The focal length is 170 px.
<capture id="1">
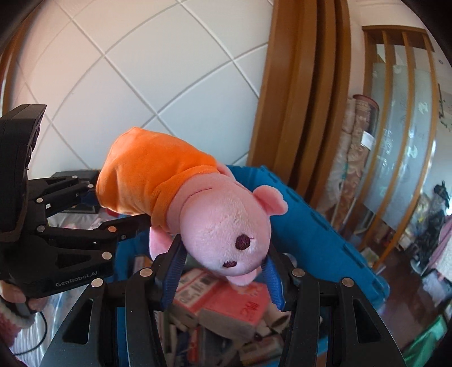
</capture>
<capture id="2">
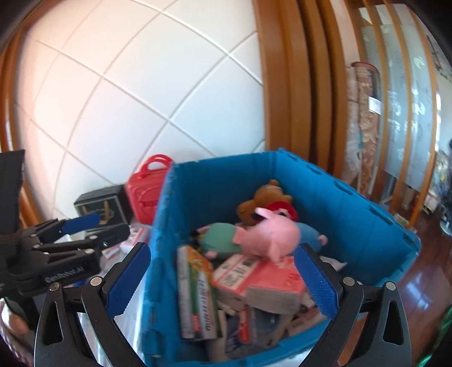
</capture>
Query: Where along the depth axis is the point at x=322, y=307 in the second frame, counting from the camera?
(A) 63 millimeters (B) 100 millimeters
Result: (A) 63 millimeters
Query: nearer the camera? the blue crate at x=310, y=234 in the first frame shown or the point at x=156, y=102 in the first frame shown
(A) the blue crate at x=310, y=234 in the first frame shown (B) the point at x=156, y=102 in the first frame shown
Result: (A) the blue crate at x=310, y=234 in the first frame shown
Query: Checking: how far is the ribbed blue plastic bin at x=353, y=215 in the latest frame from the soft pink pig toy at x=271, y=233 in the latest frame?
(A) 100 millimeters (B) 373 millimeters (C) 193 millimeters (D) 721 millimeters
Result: (C) 193 millimeters
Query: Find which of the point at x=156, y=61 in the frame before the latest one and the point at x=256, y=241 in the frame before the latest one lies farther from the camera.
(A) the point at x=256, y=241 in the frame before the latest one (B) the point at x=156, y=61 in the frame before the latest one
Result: (B) the point at x=156, y=61 in the frame before the latest one
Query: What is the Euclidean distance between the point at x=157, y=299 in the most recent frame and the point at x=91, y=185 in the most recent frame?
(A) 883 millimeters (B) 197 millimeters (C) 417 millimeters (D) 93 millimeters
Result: (A) 883 millimeters
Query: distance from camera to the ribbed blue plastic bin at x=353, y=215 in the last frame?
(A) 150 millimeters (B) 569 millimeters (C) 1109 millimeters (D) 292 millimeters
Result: (D) 292 millimeters
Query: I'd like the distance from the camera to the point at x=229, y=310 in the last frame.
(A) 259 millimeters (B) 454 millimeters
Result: (A) 259 millimeters
